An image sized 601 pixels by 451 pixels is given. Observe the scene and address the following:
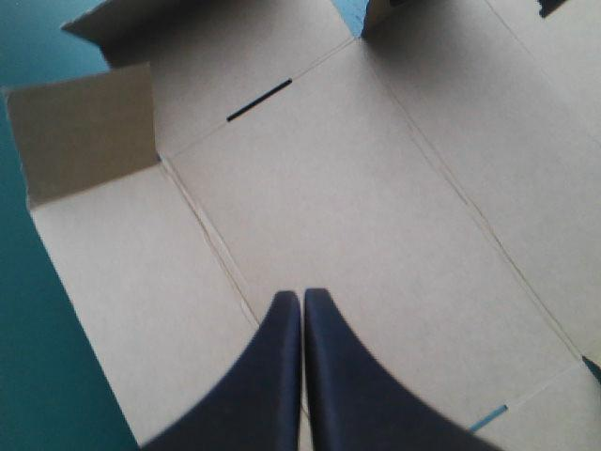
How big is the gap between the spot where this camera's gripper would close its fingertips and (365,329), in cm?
22.5

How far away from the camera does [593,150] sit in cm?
34.3

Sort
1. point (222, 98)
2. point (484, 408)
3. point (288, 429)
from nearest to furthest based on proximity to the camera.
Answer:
point (288, 429)
point (484, 408)
point (222, 98)

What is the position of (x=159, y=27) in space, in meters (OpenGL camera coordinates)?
(-0.121, 0.154, -0.413)

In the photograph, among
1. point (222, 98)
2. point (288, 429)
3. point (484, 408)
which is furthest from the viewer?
point (222, 98)

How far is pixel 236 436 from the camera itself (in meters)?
0.061

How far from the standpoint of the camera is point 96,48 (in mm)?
418

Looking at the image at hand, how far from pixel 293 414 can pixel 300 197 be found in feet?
0.972

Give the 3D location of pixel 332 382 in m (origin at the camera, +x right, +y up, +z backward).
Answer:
(0.006, -0.029, -0.075)

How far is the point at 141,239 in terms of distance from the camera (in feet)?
1.208

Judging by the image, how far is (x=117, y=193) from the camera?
38.0 centimetres

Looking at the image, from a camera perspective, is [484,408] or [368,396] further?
[484,408]

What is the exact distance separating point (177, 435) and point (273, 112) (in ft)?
1.105

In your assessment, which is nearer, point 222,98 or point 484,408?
point 484,408

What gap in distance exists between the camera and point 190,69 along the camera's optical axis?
40.0 cm

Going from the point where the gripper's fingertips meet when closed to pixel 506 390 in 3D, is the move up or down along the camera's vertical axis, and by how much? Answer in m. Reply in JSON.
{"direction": "down", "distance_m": 0.094}

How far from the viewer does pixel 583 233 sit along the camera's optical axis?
330mm

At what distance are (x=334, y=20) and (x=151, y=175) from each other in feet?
0.660

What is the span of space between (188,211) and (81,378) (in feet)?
0.475

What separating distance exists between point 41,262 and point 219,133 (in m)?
0.174

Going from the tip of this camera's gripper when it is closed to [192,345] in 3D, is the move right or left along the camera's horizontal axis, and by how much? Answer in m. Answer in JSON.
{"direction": "left", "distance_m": 0.079}

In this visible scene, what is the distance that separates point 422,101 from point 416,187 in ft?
0.235

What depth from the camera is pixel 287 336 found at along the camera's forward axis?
0.091m

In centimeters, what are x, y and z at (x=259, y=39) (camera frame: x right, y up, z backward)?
(-3.2, 14.0, -40.0)

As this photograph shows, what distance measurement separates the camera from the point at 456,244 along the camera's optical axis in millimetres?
339

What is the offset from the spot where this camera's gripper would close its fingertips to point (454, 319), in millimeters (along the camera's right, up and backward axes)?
(108, -51, -206)
